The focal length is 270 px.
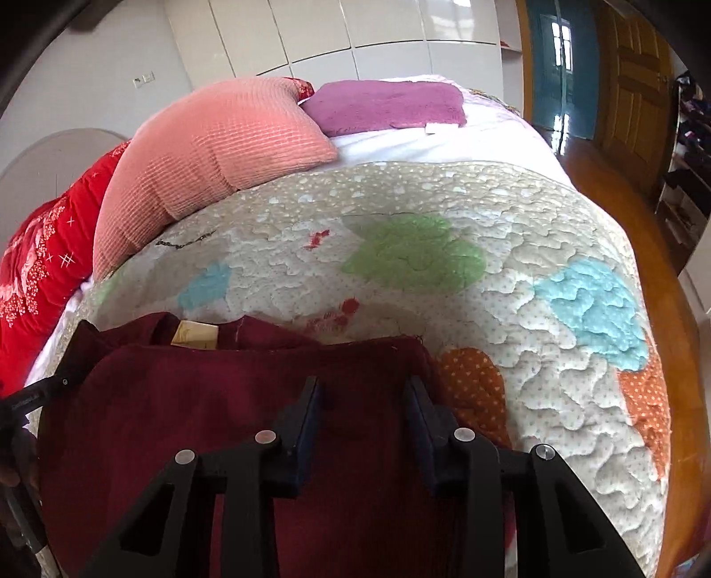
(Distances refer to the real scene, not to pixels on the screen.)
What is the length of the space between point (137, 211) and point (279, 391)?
0.343 m

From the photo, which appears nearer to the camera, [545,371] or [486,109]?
[545,371]

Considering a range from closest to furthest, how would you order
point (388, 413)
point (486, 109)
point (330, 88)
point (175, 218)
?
1. point (388, 413)
2. point (175, 218)
3. point (486, 109)
4. point (330, 88)

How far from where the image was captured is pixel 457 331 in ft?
0.453

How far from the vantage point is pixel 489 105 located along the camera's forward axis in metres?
0.416

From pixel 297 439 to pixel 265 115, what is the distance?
1.132 ft

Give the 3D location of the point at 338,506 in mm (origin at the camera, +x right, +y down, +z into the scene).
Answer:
(-7, 76, 90)

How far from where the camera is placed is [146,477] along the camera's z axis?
101mm

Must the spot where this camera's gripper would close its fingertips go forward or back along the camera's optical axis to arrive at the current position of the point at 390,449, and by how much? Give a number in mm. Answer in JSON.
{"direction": "back", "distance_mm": 27}

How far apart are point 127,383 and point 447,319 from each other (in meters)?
0.210

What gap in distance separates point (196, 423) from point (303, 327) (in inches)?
3.39

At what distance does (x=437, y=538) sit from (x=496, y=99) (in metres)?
0.973

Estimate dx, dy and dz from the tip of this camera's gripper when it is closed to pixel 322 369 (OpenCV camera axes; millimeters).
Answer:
(-17, -11, 1)

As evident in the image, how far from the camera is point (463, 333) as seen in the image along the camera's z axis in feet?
0.447

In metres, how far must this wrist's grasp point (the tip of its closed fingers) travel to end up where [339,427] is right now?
0.022

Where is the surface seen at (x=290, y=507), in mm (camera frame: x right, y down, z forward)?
(-27, 79, 91)

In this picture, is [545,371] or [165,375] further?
[165,375]

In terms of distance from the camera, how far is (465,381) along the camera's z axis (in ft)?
0.392

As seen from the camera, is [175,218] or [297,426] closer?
[297,426]

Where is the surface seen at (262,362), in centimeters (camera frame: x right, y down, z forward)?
(-4.9, 2.4, 13.6)

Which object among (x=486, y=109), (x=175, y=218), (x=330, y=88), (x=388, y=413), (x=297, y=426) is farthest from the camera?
(x=330, y=88)

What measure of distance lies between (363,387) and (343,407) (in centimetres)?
1.3

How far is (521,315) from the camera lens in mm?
134

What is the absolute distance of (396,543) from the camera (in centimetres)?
7.8

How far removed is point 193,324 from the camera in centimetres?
17.4

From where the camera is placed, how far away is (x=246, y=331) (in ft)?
0.524

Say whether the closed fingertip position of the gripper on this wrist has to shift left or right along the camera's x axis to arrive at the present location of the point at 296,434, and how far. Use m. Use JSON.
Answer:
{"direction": "left", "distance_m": 0.020}
